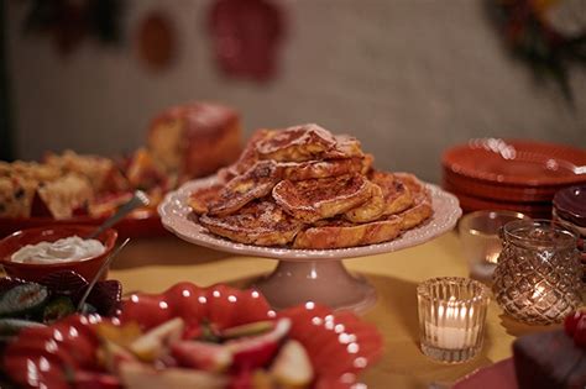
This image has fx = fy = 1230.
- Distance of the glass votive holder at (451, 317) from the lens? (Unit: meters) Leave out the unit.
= 1.09
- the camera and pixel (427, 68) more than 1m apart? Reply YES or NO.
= YES
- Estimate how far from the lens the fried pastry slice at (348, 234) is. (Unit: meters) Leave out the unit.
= 1.13
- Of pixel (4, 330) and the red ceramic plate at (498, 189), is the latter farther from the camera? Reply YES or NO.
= YES
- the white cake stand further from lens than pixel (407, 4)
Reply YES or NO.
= NO
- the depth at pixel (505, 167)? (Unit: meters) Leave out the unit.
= 1.49
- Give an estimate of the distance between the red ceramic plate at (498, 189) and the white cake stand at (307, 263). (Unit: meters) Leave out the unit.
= 0.27
